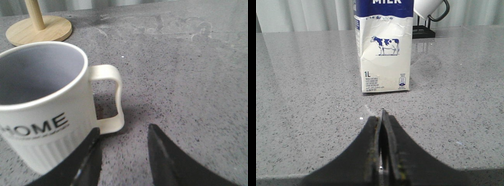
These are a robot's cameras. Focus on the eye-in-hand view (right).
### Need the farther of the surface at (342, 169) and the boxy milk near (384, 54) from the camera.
The boxy milk near (384, 54)

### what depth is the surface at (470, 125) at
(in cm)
22.2 cm

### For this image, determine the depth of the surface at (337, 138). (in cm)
20.8 cm

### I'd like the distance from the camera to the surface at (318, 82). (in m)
0.334 m

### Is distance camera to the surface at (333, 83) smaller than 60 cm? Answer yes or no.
Yes

